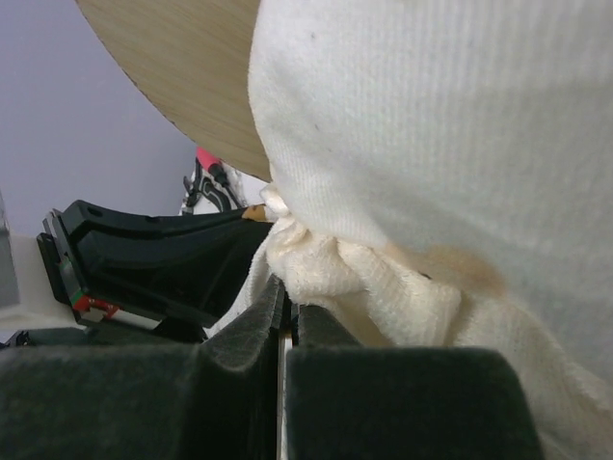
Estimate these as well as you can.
Looking through the camera, the point at (371, 171) is about 7.5 centimeters away.
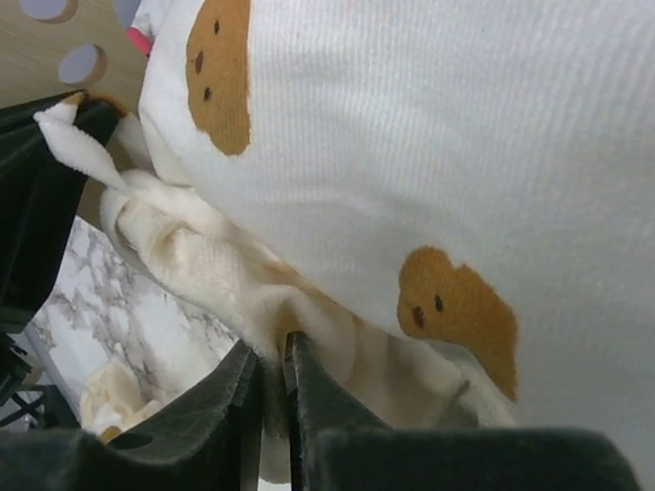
Looking through the camera, the point at (374, 57) is about 10.2 centimeters away.
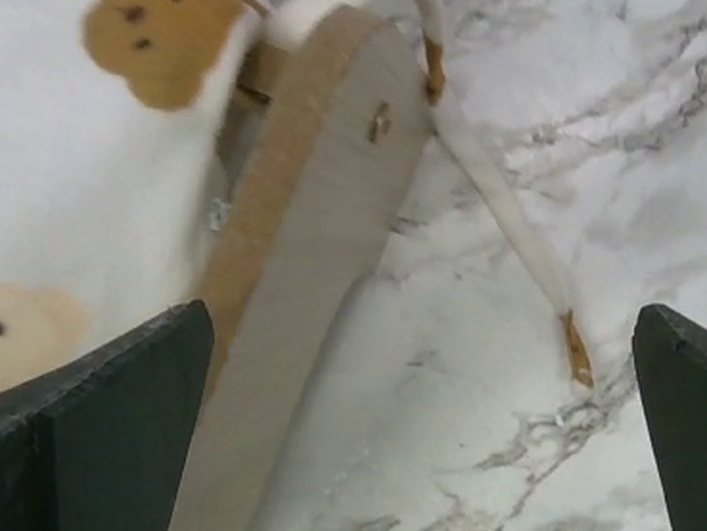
Looking through the camera, the point at (292, 439) is about 32.4 centimeters away.
